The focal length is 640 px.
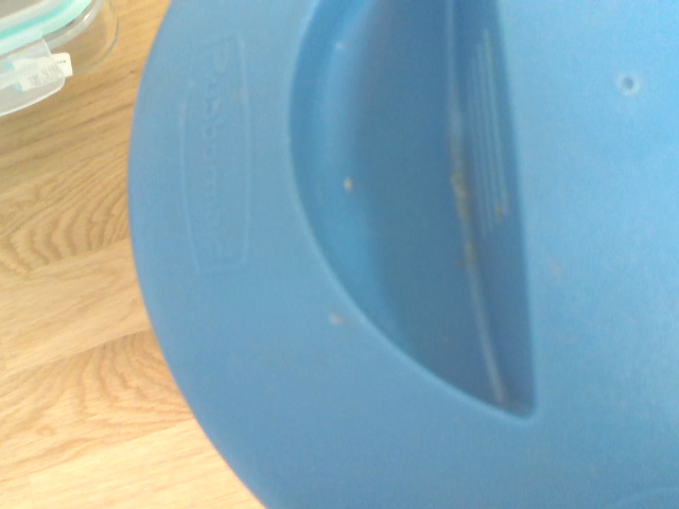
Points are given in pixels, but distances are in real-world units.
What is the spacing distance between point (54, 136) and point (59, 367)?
0.414 ft

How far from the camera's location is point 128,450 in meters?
0.316

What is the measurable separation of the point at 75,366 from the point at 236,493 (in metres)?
0.103

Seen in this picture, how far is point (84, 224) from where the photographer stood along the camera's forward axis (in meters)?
0.344

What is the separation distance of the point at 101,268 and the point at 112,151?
0.065 meters

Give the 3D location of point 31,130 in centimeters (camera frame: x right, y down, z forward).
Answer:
(-17.1, -6.5, 35.8)

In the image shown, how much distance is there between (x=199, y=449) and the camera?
0.315 metres

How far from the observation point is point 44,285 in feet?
1.108

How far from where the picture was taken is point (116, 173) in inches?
13.74

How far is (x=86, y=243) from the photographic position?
34.1cm

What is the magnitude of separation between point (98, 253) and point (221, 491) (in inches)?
5.38

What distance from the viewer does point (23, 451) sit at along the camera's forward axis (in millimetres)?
320

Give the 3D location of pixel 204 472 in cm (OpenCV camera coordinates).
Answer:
(-6.6, 10.8, 31.2)

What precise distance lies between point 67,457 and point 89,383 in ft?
0.119

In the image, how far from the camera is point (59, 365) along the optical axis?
0.328 meters

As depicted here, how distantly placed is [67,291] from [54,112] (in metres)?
0.102

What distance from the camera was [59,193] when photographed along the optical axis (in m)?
0.349

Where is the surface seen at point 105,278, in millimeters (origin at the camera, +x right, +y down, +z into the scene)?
(-122, 15, 336)
